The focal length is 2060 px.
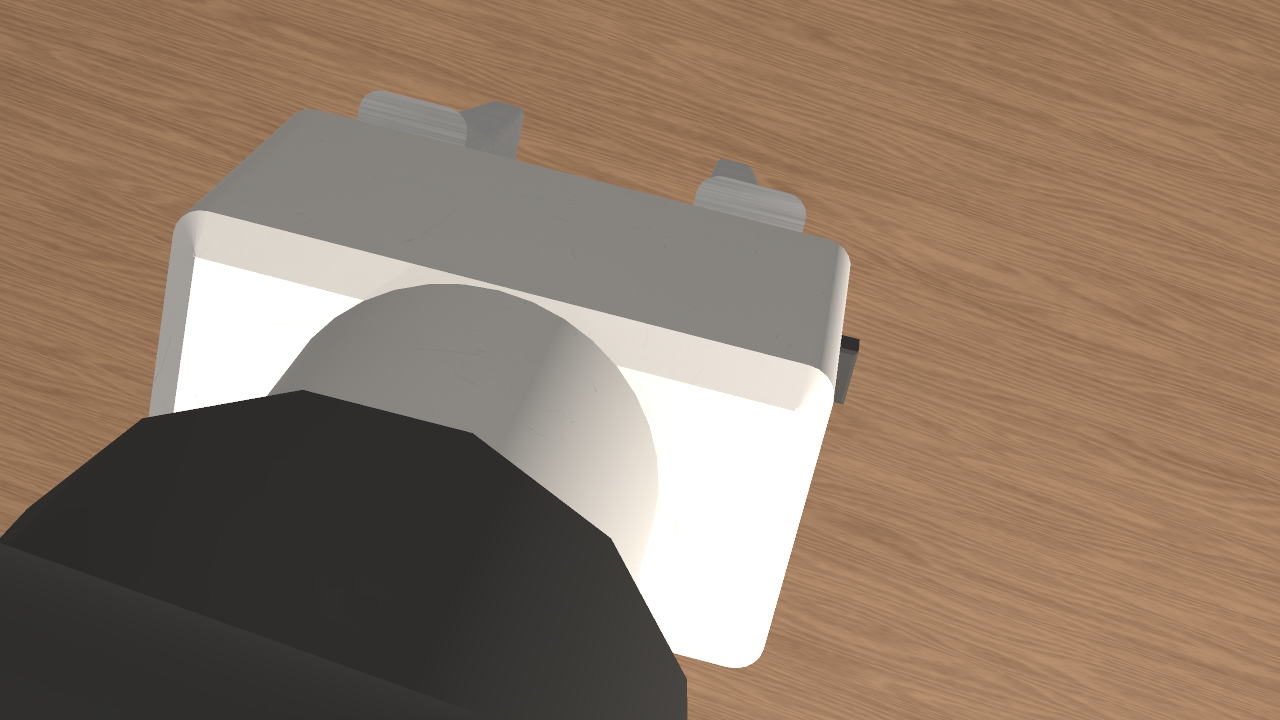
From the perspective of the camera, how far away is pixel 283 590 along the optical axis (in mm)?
152

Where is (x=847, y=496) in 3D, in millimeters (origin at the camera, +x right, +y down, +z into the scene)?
(133, 88, 1322)

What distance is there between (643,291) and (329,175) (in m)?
0.046

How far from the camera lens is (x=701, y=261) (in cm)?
27.0

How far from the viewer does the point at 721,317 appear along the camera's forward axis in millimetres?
253

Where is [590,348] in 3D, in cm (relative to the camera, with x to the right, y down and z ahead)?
(-0.6, -0.1, 23.8)

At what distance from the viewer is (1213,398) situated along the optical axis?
1.327 meters

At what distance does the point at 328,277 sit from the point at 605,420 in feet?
0.135

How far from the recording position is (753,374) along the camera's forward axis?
9.64 inches

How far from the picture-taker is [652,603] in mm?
256

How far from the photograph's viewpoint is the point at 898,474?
1.323 meters

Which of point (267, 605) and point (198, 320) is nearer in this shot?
point (267, 605)

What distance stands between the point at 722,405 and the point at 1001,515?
1103 millimetres

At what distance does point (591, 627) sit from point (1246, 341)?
122.5cm

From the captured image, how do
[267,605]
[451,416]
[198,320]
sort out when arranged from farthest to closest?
[198,320] → [451,416] → [267,605]

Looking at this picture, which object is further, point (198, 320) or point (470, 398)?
point (198, 320)

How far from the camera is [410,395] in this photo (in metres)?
0.210

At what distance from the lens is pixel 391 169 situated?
0.276 m

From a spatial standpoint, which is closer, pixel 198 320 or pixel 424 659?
pixel 424 659

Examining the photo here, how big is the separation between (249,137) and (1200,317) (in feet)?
2.065

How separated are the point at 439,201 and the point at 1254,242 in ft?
3.770

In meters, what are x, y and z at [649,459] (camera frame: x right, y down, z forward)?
(0.001, 0.012, 0.240)

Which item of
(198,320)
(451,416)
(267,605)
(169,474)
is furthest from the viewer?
(198,320)
